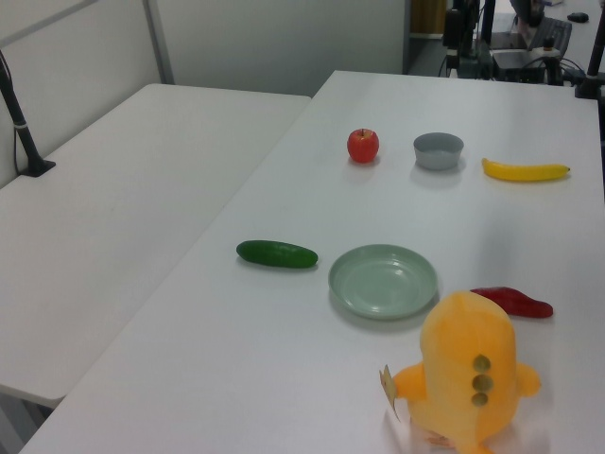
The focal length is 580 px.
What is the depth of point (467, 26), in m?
0.979
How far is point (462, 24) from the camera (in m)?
0.986
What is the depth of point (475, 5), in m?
0.994
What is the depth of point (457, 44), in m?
0.963
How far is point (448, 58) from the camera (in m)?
1.001
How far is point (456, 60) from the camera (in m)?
1.003
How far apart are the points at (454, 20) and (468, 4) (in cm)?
5.8
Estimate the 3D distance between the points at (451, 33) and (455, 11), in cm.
5.1
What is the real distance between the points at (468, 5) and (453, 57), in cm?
8.8
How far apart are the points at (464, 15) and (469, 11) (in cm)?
1.5
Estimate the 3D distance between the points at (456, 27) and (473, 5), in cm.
8.2
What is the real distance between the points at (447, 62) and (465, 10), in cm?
8.8
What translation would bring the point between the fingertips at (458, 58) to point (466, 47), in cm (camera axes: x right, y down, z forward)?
2.2, -2.7, 2.7
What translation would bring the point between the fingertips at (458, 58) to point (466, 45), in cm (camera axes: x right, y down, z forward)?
2.1, -3.0, 2.5
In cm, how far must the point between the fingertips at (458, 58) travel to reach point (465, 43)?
4.5
